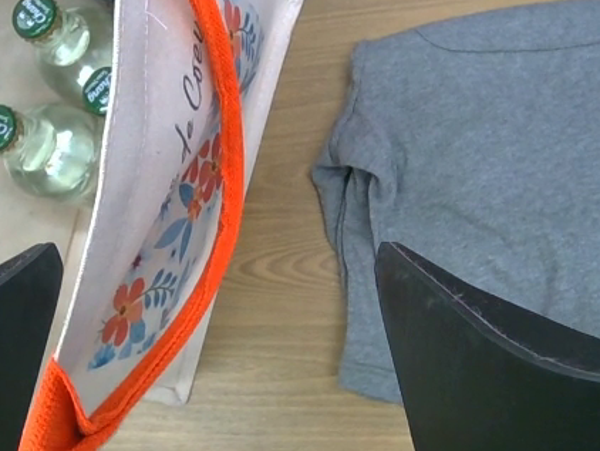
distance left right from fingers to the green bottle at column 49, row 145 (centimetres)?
Left 10.3 cm
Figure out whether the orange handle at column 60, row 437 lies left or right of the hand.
Left
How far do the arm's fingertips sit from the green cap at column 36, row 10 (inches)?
8.7 in
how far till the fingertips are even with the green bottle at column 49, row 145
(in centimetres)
14.8 cm
